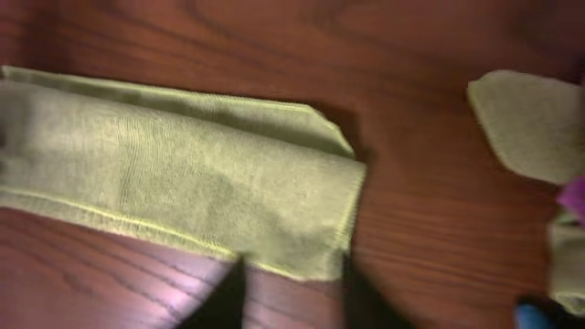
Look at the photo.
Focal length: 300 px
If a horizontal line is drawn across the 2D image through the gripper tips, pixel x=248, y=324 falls below it.
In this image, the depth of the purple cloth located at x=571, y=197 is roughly 163mm.
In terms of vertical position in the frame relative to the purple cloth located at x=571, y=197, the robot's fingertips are further down.
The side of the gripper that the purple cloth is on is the right.
